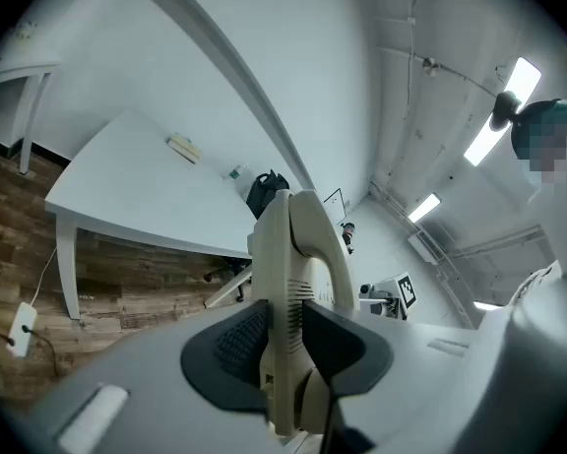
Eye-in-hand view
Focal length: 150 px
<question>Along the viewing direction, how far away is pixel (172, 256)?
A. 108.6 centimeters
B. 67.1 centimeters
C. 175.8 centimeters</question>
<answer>A. 108.6 centimeters</answer>
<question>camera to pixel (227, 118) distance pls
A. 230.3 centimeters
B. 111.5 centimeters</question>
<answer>B. 111.5 centimeters</answer>
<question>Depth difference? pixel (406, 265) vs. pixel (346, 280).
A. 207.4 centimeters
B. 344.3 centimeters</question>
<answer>B. 344.3 centimeters</answer>
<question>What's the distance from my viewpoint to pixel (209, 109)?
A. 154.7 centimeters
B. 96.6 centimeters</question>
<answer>B. 96.6 centimeters</answer>
